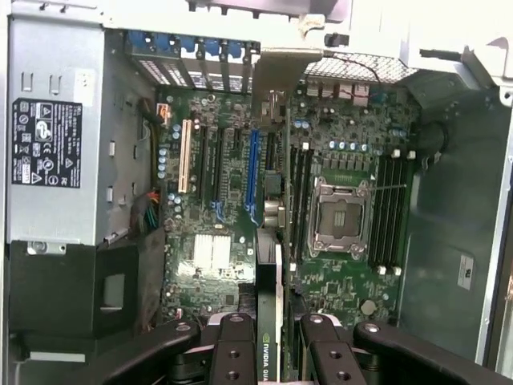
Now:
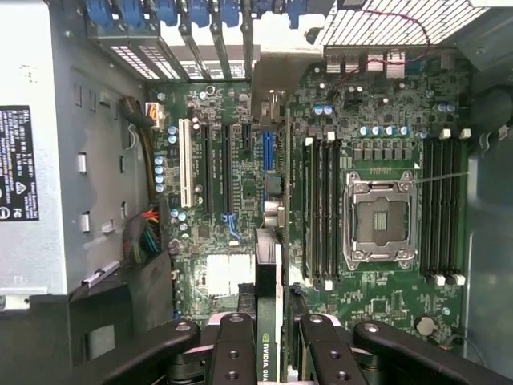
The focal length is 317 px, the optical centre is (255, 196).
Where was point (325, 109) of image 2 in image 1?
[303, 124]
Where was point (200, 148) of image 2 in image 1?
[198, 145]
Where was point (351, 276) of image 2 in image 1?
[312, 262]
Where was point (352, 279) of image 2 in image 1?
[312, 264]
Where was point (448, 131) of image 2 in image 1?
[398, 151]
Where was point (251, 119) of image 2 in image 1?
[242, 125]
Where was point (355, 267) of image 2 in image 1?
[316, 255]
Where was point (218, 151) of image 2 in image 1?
[213, 149]
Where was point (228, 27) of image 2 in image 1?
[233, 58]
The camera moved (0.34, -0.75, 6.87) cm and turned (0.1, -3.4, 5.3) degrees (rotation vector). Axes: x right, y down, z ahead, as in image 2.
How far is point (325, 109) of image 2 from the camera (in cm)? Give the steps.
Match in image 1: (303, 124)
Lens distortion: small
Corrected for the turn = (303, 124) rotated by (-0.1, 3.4, -5.3) degrees = (315, 119)
Disparity in x = 315 - 325 = -10 px
Pixels from centre = 315 - 255 = 60 px
Depth = (focal length · move right - pixels from centre · move ahead) / disparity = (317 · 0.34 - 60 · 6.87) / (-10) = (107.78 - 412.2) / (-10) = -304.42 / (-10) = 30.4 cm
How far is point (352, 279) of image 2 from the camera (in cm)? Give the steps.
Match in image 1: (312, 264)
Lens distortion: small
Corrected for the turn = (312, 264) rotated by (-0.1, 3.4, -5.3) degrees = (338, 259)
Disparity in y = 259 - 279 = -20 px
Pixels from centre = 259 - 196 = 63 px
Depth = (focal length · move down - pixels from centre · move ahead) / disparity = (317 · (-0.75) - 63 · 6.87) / (-20) = (-237.75 - 432.81) / (-20) = -670.56 / (-20) = 33.5 cm
